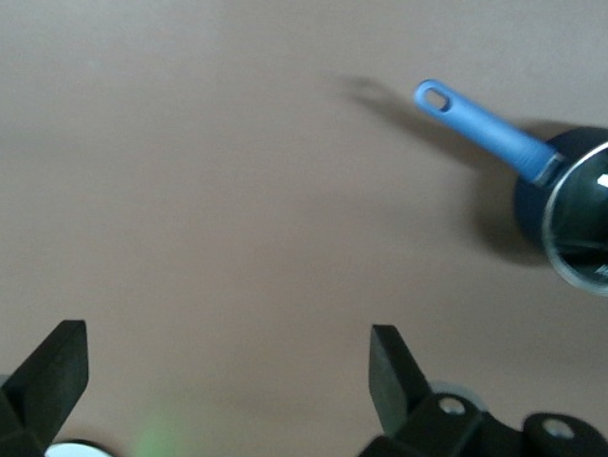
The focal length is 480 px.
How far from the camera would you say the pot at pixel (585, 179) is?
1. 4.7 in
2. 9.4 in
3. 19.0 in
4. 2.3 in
3
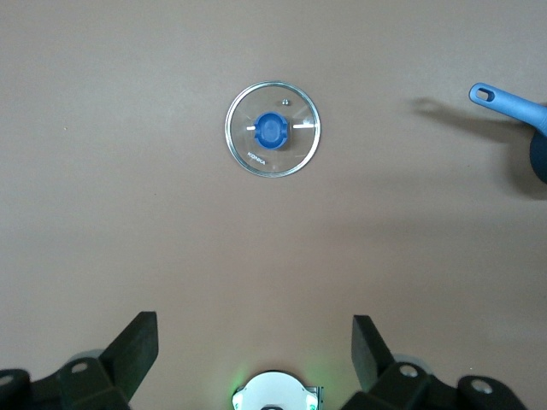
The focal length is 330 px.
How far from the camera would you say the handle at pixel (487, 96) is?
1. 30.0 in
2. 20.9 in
2
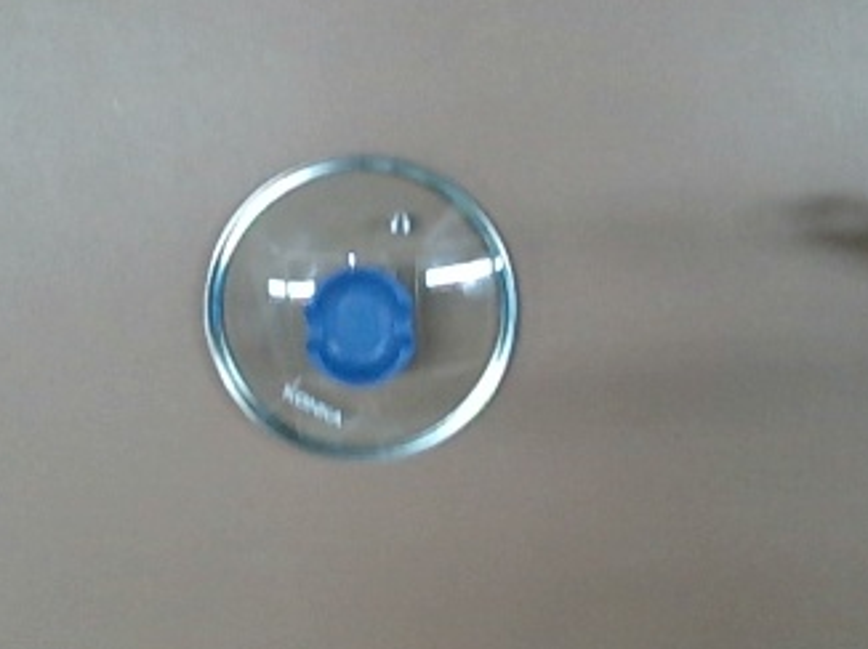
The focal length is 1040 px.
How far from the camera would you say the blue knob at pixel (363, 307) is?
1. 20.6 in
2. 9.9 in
1
